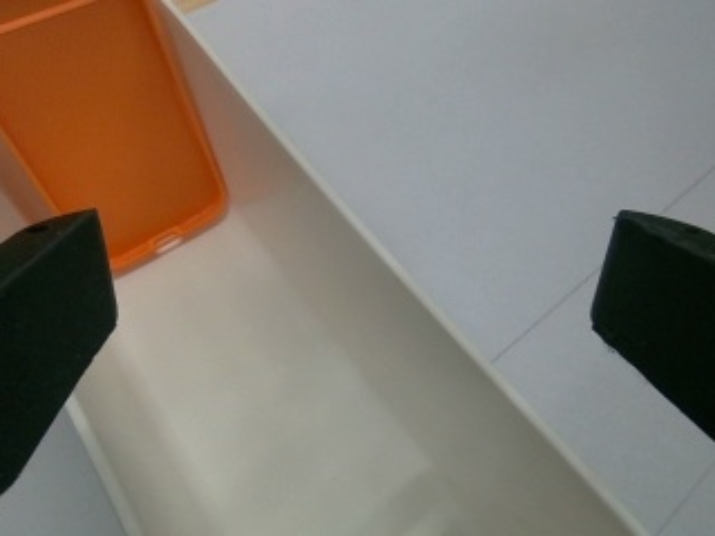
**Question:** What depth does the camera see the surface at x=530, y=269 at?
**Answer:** Somewhere near 260 millimeters.

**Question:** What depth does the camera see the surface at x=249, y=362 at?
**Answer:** Somewhere near 216 millimeters.

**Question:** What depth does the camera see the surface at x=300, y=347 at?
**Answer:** Somewhere near 223 millimeters.

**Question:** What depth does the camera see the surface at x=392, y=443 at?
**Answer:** Somewhere near 208 millimeters.

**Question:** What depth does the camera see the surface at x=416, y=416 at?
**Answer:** Somewhere near 198 millimeters.

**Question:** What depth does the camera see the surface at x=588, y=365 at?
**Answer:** Somewhere near 239 millimeters.

